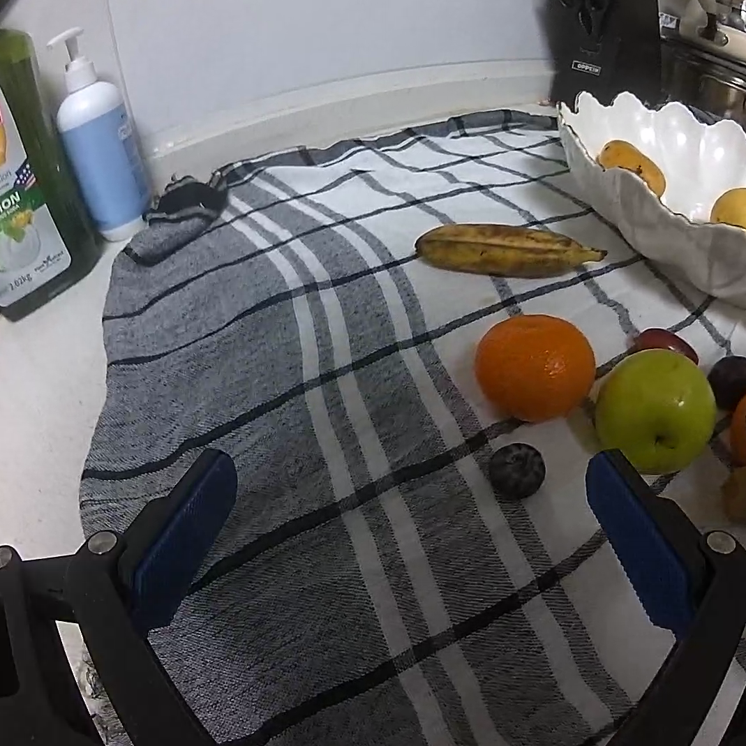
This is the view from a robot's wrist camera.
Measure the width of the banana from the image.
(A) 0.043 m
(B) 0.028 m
(B) 0.028 m
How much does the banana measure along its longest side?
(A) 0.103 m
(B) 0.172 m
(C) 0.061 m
(A) 0.103 m
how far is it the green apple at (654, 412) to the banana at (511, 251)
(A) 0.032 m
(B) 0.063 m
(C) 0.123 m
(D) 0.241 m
(C) 0.123 m
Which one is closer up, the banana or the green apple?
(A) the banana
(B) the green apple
(B) the green apple
